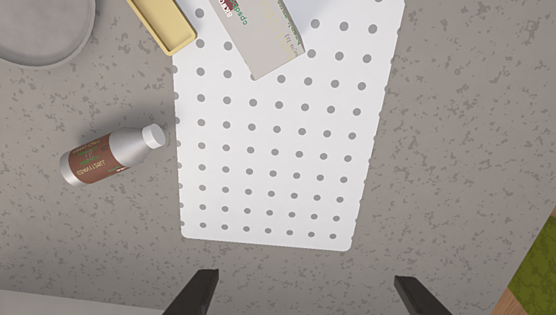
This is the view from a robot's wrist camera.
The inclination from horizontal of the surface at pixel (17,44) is 0°.
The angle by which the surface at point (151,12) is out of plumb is 90°.
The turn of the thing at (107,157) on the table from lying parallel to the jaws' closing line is 25°.
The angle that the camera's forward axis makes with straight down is 26°.
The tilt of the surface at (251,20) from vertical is 90°.
